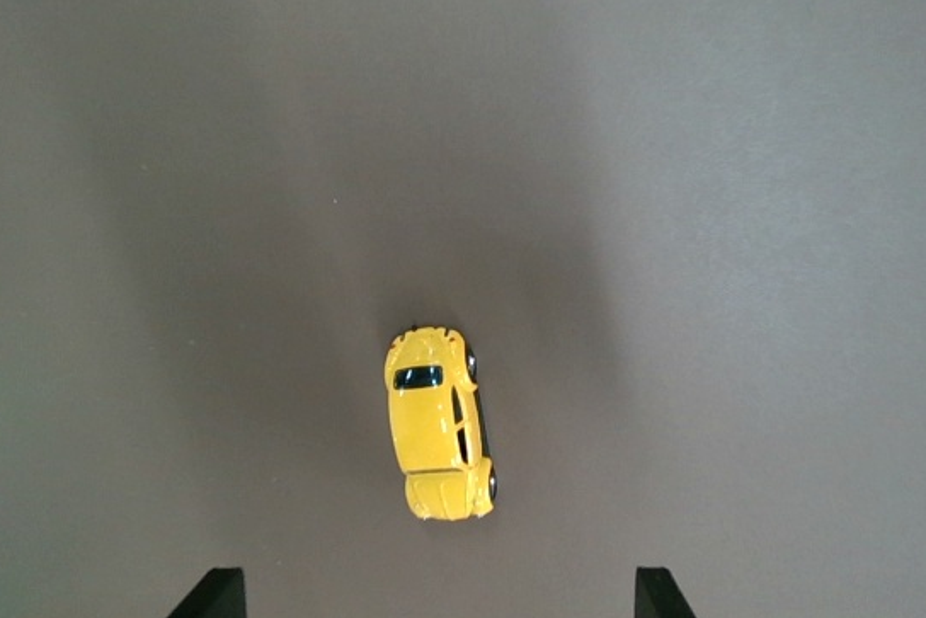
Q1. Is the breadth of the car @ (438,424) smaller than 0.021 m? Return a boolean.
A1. false

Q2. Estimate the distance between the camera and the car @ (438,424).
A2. approx. 0.328 m

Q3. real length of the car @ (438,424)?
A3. approx. 0.105 m

